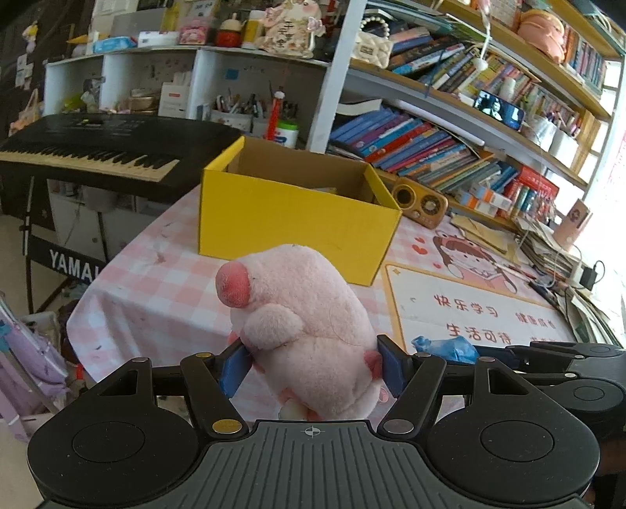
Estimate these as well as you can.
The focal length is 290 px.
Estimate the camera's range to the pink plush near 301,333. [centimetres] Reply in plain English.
The pink plush near 301,333 is at a depth of 12.6 cm.
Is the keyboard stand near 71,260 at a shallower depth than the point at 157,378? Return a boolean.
False
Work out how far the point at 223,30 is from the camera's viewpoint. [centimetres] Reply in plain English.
From where the picture was taken, the point at 223,30 is about 59.0 cm away.
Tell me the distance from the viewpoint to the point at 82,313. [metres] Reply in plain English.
Looking through the camera, the point at 82,313 is about 0.282 m away.
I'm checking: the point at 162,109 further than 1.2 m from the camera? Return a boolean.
False
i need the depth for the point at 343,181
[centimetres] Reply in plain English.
In this image, the depth of the point at 343,181 is roughly 52.4 cm.
